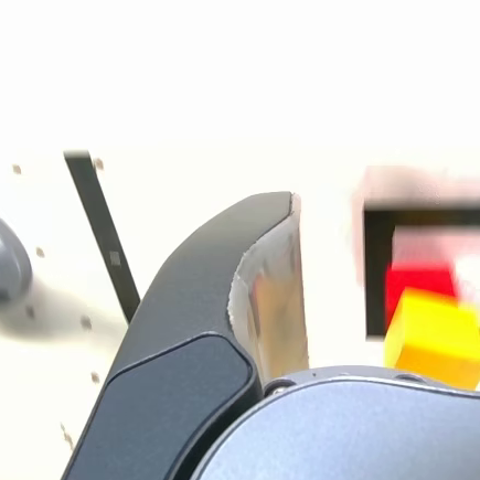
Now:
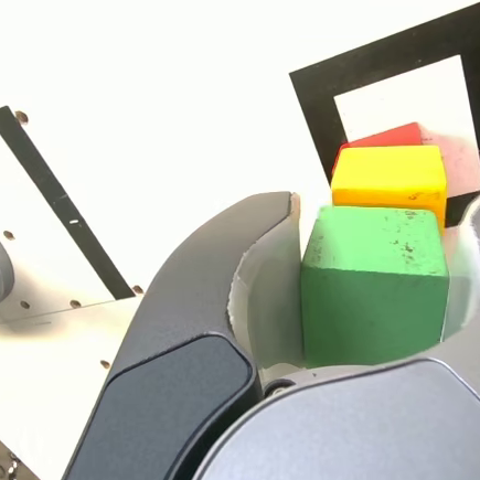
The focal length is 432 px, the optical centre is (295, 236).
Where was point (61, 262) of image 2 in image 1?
[86, 285]
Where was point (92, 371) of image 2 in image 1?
[79, 379]
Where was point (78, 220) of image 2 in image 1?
[119, 252]
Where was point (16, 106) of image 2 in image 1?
[95, 154]
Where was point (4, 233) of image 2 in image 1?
[36, 249]
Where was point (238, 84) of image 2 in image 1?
[316, 196]
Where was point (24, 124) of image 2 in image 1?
[99, 169]
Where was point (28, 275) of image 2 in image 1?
[47, 289]
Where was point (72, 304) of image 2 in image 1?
[82, 320]
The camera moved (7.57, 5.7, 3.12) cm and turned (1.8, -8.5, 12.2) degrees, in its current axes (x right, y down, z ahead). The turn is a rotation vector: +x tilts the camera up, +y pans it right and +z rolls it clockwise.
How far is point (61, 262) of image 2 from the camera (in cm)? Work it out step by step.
In image 1: (86, 285)
Lens distortion: small
Without the rotation = (86, 285) rotated by (-1.8, 8.5, -12.2) degrees = (174, 330)
Shift in x = 174 - 61 = 113 px
Pixels from centre = 174 - 295 = -121 px
Depth = (focal length * move right - pixels from centre * move ahead) / shift = (432 * 7.57 - (-121) * 3.12) / 113 = (3270.24 - (-377.52)) / 113 = 3647.76 / 113 = 32.3 cm
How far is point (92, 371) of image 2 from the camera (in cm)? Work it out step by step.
In image 1: (79, 379)
Lens distortion: small
Without the rotation = (79, 379) rotated by (-1.8, 8.5, -12.2) degrees = (186, 420)
Shift in x = 186 - 92 = 94 px
Pixels from centre = 186 - 295 = -109 px
Depth = (focal length * move right - pixels from centre * move ahead) / shift = (432 * 7.57 - (-109) * 3.12) / 94 = (3270.24 - (-340.08)) / 94 = 3610.32 / 94 = 38.4 cm
